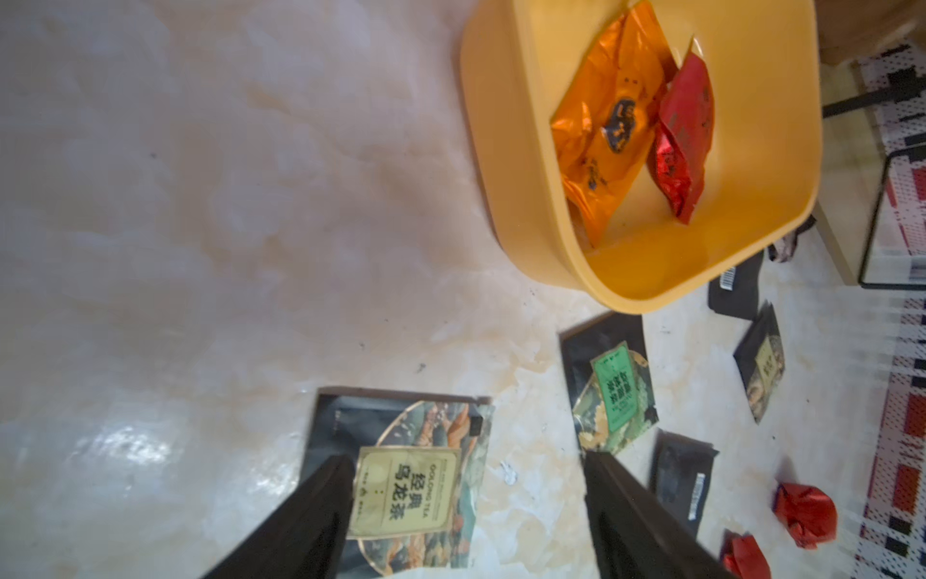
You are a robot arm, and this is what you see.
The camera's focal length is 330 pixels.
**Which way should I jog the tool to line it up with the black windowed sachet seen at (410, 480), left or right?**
left

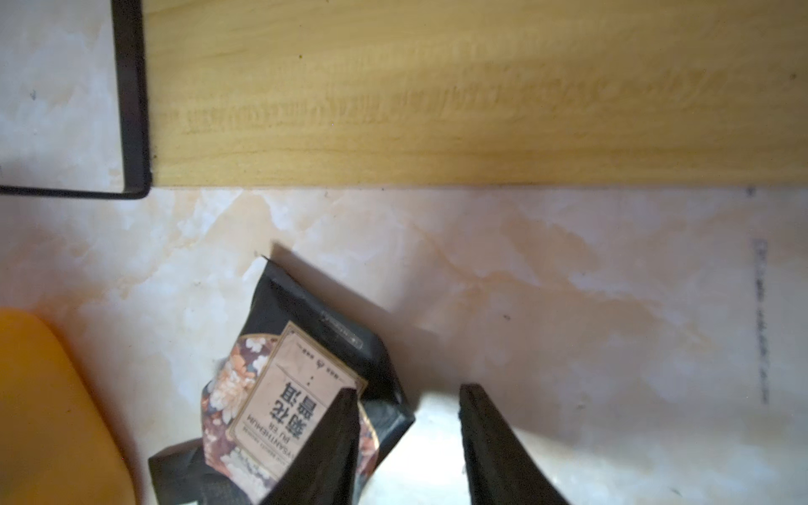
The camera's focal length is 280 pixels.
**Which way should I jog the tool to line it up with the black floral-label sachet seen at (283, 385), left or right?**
left

